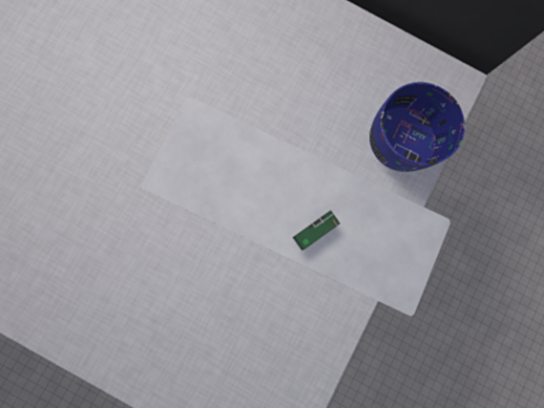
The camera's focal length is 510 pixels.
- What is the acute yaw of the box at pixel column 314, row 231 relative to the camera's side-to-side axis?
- 36 degrees
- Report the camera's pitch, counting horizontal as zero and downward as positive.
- 80 degrees
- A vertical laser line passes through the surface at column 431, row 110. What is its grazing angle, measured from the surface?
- 7 degrees
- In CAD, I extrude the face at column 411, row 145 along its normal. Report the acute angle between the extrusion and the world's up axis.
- 0 degrees
